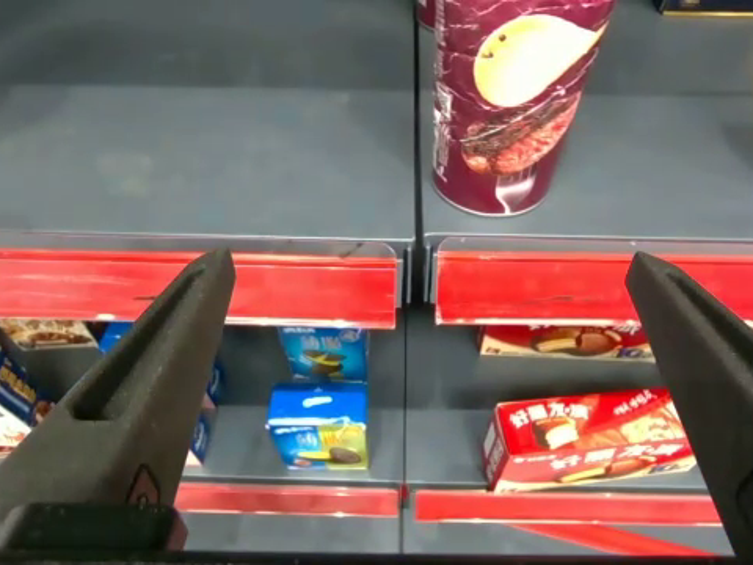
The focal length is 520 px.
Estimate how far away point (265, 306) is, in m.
0.265
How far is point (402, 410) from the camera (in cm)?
60.7
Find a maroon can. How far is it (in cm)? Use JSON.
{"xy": [516, 47], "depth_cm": 19.8}
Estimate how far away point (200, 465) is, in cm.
55.7
